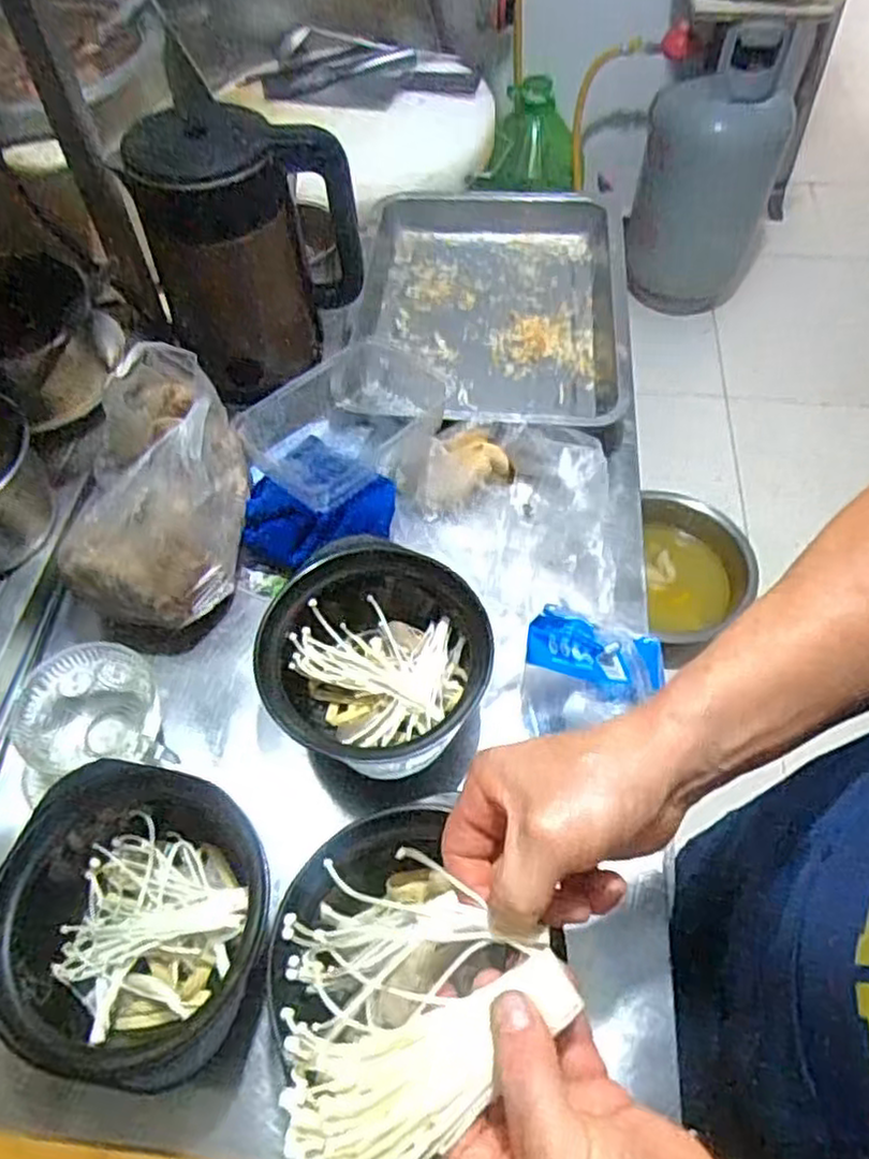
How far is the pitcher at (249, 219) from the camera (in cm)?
75.6
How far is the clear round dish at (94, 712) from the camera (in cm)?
58.6
